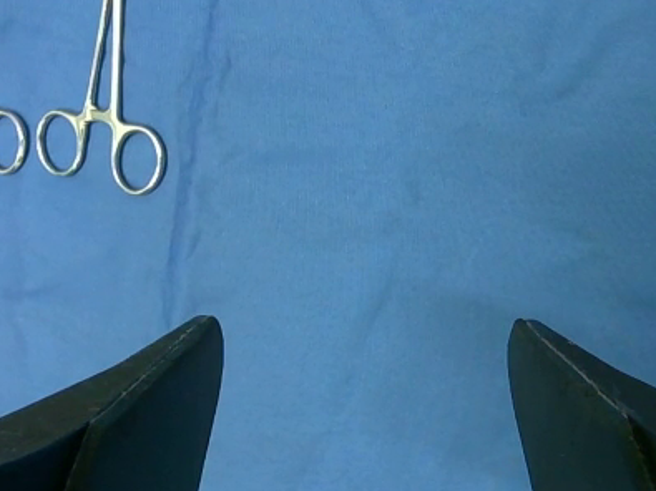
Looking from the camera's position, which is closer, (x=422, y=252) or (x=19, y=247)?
(x=422, y=252)

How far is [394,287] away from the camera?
10.19 inches

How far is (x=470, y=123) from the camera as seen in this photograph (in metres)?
0.238

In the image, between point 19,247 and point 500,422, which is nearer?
point 500,422

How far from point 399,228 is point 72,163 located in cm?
16.2

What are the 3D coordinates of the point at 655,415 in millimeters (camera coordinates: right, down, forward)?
(43, 22, 84)

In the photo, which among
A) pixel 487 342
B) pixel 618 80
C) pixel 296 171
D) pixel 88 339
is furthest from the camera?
pixel 88 339

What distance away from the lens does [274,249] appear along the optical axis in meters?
0.277

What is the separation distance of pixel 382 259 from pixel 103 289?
0.461ft

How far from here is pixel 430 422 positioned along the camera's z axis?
0.858 feet

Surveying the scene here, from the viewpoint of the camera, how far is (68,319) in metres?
0.327

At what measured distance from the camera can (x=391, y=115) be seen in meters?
0.249

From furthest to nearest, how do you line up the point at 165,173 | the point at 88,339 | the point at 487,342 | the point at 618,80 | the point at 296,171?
1. the point at 88,339
2. the point at 165,173
3. the point at 296,171
4. the point at 487,342
5. the point at 618,80

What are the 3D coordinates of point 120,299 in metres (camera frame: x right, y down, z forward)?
(-0.097, 0.025, 0.313)

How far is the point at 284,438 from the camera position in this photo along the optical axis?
11.40 inches

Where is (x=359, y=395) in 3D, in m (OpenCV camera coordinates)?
(0.013, 0.062, 0.272)

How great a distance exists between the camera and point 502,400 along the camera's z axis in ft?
0.816

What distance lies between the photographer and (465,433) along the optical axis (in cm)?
25.7

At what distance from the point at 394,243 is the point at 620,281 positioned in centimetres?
8.4

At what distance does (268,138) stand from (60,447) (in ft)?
0.671

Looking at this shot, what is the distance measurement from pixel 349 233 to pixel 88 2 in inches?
6.24

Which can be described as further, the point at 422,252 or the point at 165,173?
the point at 165,173

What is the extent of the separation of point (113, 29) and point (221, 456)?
0.198 meters
